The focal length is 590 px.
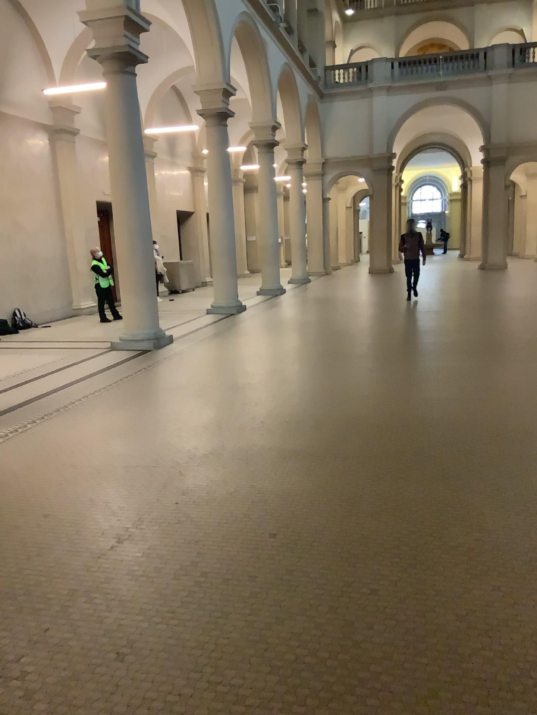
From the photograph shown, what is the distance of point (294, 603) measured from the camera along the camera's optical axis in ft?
8.24

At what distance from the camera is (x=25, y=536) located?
3209mm

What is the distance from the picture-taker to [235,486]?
12.3 ft

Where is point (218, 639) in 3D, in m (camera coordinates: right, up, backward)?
(-0.19, -1.13, -2.30)

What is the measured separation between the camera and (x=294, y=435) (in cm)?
460

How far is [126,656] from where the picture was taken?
2.23 meters

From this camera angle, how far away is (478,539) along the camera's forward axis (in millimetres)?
2959

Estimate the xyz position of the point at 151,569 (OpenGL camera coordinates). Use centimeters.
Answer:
(-55, -105, -282)

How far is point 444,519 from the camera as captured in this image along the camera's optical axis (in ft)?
10.4

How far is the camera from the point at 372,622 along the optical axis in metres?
2.36

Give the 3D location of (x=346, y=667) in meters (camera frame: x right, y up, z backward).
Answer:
(0.29, -1.14, -2.13)

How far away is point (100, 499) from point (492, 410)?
317 centimetres

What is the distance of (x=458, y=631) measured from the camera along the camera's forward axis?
230 centimetres

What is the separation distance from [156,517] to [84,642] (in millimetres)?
1068

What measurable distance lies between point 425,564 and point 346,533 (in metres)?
0.46

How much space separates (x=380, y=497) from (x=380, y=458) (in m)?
0.63
